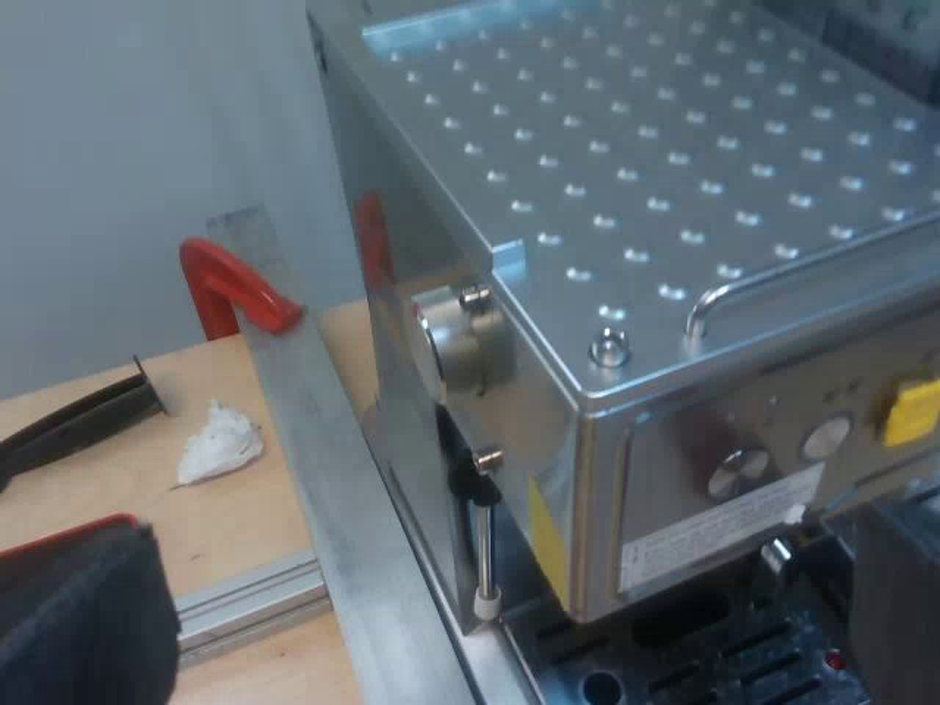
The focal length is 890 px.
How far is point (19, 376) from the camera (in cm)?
75.1
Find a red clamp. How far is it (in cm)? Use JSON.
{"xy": [235, 287], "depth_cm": 65.5}
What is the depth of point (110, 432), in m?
0.64
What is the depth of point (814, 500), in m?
0.28
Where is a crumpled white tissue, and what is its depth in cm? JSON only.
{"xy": [221, 441], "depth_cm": 60.0}
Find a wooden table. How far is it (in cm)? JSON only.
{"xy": [250, 514], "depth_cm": 58.6}
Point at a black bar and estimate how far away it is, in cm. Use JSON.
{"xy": [74, 419], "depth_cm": 62.4}
